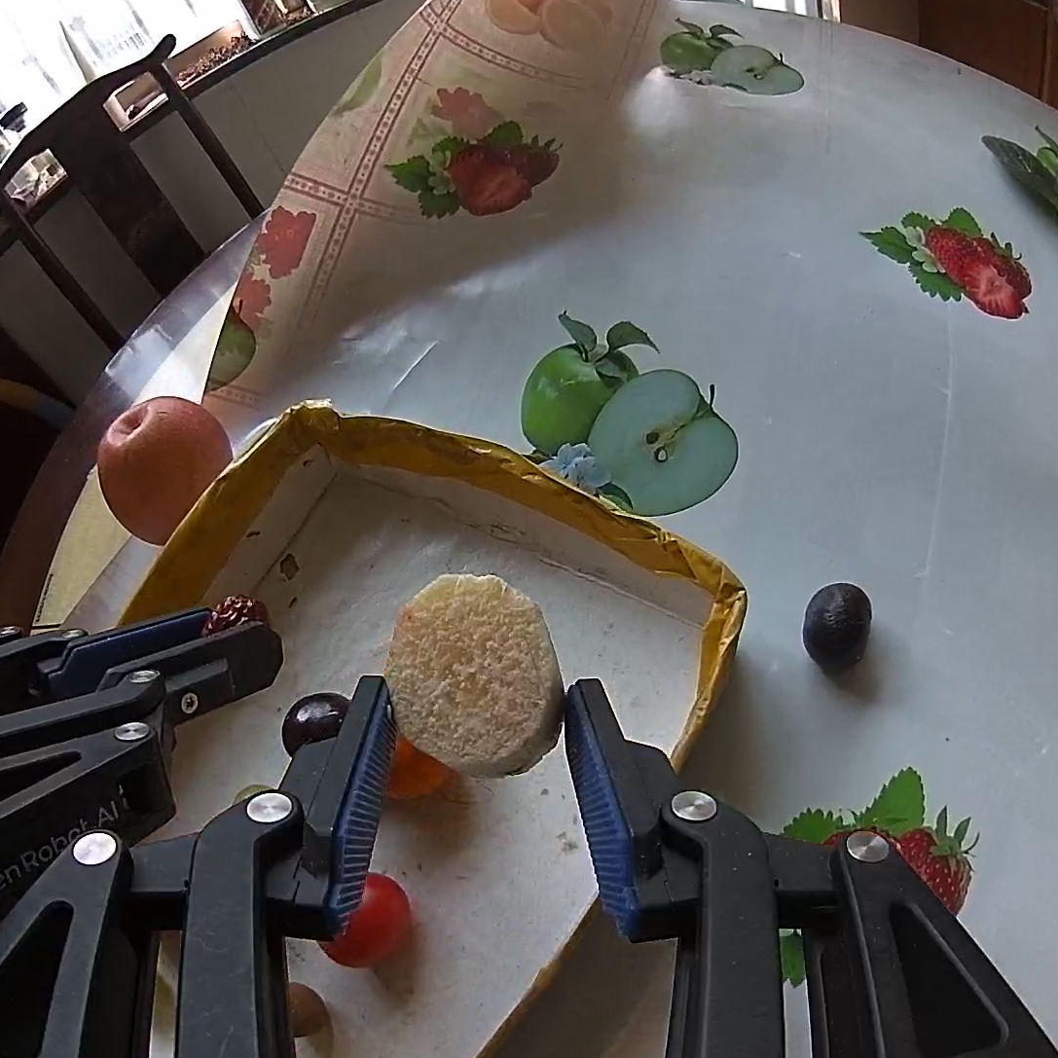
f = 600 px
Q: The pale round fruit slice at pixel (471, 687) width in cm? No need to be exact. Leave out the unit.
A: 3
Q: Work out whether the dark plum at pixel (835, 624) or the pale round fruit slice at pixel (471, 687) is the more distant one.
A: dark plum
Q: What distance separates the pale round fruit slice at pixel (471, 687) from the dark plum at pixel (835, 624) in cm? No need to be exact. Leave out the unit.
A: 12
